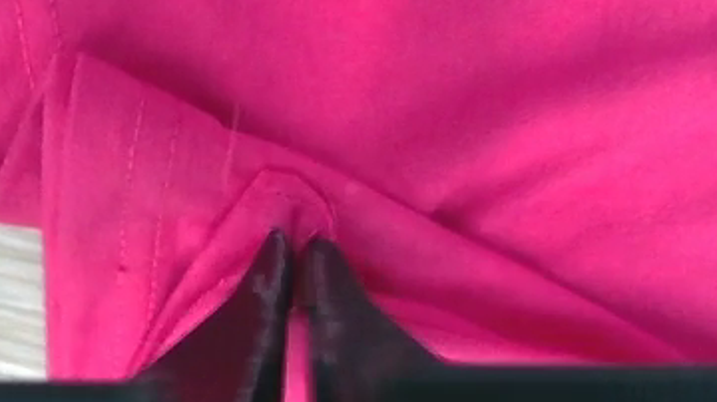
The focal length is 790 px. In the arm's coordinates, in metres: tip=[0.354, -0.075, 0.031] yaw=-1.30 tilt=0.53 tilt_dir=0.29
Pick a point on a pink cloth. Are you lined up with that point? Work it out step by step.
Pink cloth: at (588, 46)
Where the gripper would land: (301, 233)
Offset right in the image ≈ 0.056 m
Offset up in the image ≈ 0.037 m
Image right, in the arm's axes = (cos(yaw), sin(yaw)) = (cos(-1.30), sin(-1.30)) = (0.267, -0.964)
Image up, in the arm's axes = (-sin(yaw), cos(yaw)) = (0.964, 0.267)
Move = offset right · image right + offset up · image up = 0.056 · (0.267, -0.964) + 0.037 · (0.964, 0.267) = (0.051, -0.044) m
Target = tip + move = (0.354, -0.075) + (0.051, -0.044) = (0.405, -0.119) m
Length of the move = √(0.051² + (-0.044)²) = 0.067 m
Lined up (within 0.02 m)? 0.067 ≥ 0.02, so no
